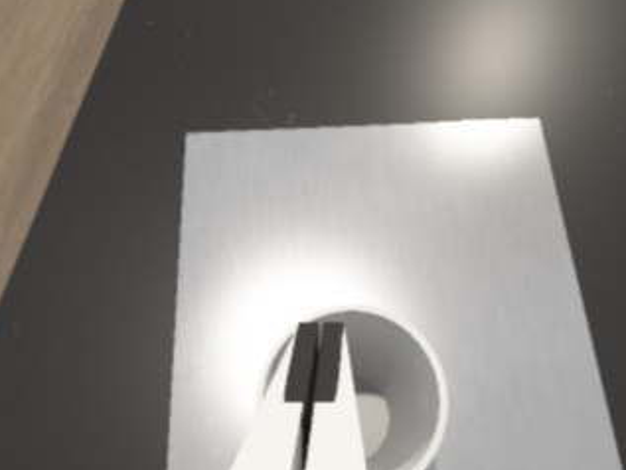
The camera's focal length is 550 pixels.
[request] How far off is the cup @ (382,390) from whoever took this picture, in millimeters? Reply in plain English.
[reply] In camera coordinates, the cup @ (382,390) has a depth of 319 millimeters.
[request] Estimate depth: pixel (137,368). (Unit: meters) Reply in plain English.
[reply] Pixel (137,368) sits 0.345 meters from the camera.
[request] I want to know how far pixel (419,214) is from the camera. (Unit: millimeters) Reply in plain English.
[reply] Relative to the camera, pixel (419,214) sits at a depth of 372 millimeters.
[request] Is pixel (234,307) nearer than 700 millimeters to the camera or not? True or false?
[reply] true
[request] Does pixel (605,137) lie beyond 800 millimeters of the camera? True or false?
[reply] false
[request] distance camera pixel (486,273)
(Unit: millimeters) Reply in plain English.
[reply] The estimated depth of pixel (486,273) from the camera is 354 millimeters.
